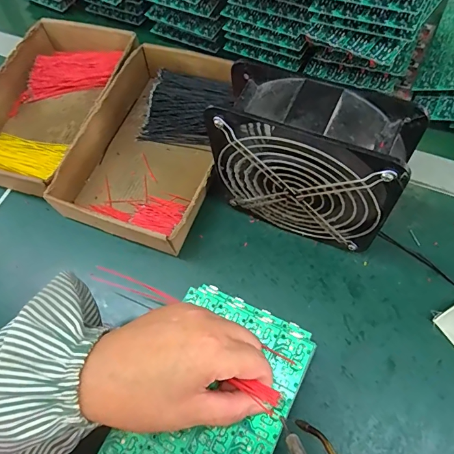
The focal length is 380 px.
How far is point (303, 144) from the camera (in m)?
0.30
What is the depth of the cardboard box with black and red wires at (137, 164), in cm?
42.8
